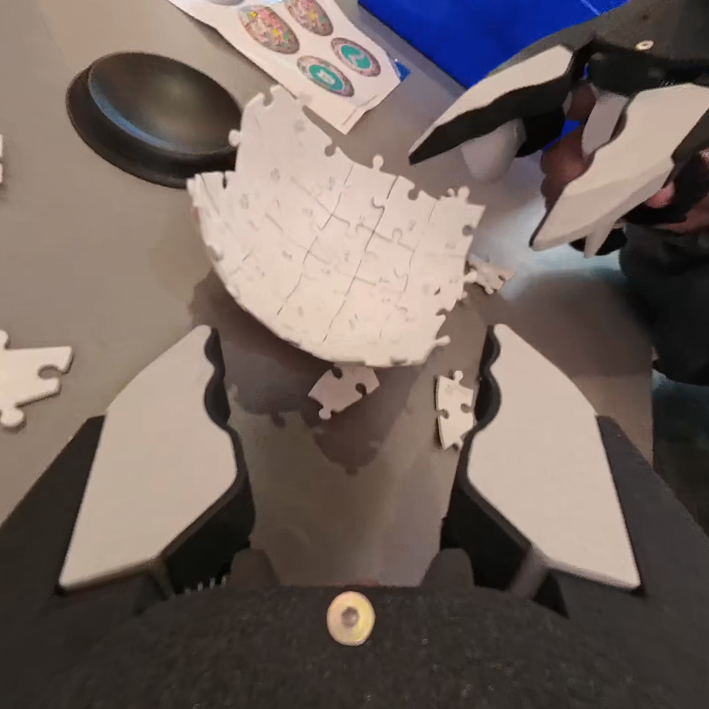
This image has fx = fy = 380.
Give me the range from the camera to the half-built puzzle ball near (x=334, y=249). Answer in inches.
7.7 in
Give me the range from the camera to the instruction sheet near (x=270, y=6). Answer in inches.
11.3 in
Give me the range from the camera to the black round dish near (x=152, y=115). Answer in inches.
7.4 in
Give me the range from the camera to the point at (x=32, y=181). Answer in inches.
6.3 in
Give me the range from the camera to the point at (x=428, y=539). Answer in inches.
6.6 in
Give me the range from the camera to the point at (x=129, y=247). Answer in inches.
6.6 in
